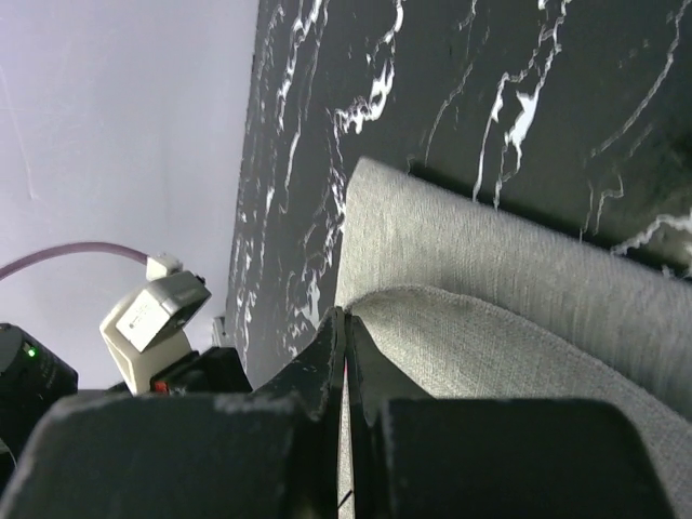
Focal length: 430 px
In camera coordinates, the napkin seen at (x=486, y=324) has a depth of 12.7 cm.
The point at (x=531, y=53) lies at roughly 12.7 cm from the camera.
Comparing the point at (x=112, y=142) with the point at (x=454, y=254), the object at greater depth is the point at (x=112, y=142).
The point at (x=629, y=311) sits 9.9 cm from the camera.
